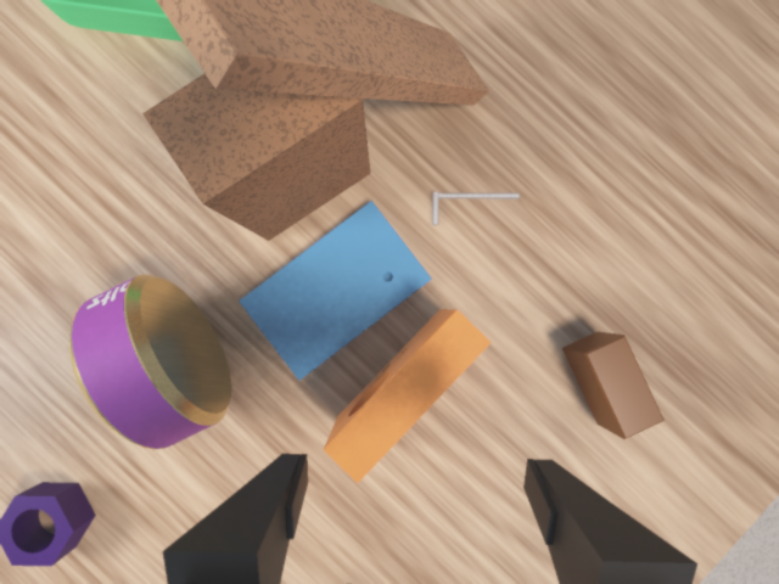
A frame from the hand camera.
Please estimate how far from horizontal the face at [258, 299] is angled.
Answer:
About 0°
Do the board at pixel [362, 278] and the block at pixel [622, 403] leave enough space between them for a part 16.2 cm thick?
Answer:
No
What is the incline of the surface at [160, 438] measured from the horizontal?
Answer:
About 59°
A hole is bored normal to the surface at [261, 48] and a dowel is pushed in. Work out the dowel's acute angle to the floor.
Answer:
About 37°
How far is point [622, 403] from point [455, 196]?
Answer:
About 15.0 cm
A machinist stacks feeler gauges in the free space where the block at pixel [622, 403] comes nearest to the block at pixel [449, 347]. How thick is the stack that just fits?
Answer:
About 5.9 cm
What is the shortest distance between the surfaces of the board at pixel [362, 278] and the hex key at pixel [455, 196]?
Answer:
About 2.1 cm
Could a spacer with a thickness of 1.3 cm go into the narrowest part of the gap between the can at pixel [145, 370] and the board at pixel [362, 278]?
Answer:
Yes
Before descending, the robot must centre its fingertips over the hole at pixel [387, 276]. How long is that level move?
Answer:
About 7.1 cm
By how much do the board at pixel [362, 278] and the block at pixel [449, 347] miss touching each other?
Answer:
About 1.8 cm
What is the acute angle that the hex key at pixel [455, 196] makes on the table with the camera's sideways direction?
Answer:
About 0°
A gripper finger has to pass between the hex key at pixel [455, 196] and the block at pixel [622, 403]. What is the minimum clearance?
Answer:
About 9.4 cm
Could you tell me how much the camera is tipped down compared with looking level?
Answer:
About 88°
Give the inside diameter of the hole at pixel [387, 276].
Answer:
About 0.6 cm
